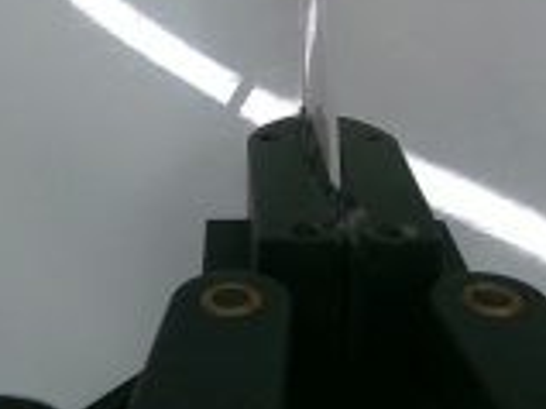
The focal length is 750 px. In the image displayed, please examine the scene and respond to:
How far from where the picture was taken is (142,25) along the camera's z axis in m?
0.122

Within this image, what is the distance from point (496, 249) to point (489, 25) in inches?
1.38

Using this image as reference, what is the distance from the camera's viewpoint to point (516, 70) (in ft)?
0.381

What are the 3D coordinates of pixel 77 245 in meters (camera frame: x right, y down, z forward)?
(-0.032, 0.006, 0.121)

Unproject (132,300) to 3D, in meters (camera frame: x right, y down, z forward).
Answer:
(-0.022, 0.015, 0.120)

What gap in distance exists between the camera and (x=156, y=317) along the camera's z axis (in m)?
0.120

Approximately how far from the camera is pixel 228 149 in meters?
0.120

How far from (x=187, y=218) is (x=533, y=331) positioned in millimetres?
65

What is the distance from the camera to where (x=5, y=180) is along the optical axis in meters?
0.123

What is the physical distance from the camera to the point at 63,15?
0.123 metres

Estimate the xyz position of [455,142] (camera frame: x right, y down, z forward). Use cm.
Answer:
(2.8, -1.0, 11.7)

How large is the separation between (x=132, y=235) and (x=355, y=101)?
0.042 m

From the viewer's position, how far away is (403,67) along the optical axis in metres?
0.118

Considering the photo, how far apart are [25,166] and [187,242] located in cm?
3.0

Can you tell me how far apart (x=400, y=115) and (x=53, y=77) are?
57 mm

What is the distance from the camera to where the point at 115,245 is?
4.74 inches

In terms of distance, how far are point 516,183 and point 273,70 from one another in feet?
0.138

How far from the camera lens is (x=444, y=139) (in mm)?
117
